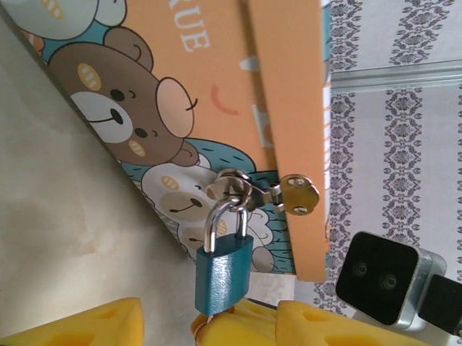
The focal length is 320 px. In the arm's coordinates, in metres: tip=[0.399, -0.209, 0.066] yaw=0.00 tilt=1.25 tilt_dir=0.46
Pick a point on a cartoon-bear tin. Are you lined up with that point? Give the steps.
Cartoon-bear tin: pixel (139, 107)
Going straight down, the gripper lands at: (77, 295)
Gap right in the picture ≈ -0.003 m
Gap up in the picture ≈ 0.062 m
Picture right, in the arm's axes = (cos(yaw), sin(yaw)) = (cos(0.00), sin(0.00)) = (1.000, 0.000)
Picture up, in the arm's axes = (-sin(yaw), cos(yaw)) = (0.000, 1.000)
Move = gap right × picture right + gap up × picture up = -0.003 × (1.000, 0.000) + 0.062 × (0.000, 1.000) = (-0.003, 0.062) m
Goal = tip + move = (0.399, -0.209) + (-0.003, 0.062) = (0.396, -0.147) m
Distance to move = √((-0.003)² + 0.062²) = 0.062 m
Lined up (within 0.02 m)? 0.062 ≥ 0.02, so no
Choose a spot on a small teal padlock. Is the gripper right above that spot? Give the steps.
Small teal padlock: pixel (224, 278)
Going straight down, the gripper lands at: (77, 295)
Gap right in the picture ≈ 0.022 m
Gap up in the picture ≈ 0.005 m
Picture right, in the arm's axes = (cos(yaw), sin(yaw)) = (cos(0.00), sin(0.00)) = (1.000, 0.000)
Picture up, in the arm's axes = (-sin(yaw), cos(yaw)) = (0.000, 1.000)
Move = gap right × picture right + gap up × picture up = 0.022 × (1.000, 0.000) + 0.005 × (0.000, 1.000) = (0.022, 0.005) m
Goal = tip + move = (0.399, -0.209) + (0.022, 0.005) = (0.421, -0.204) m
Distance to move = √(0.022² + 0.005²) = 0.023 m
Lined up (within 0.02 m)? 0.023 ≥ 0.02, so no
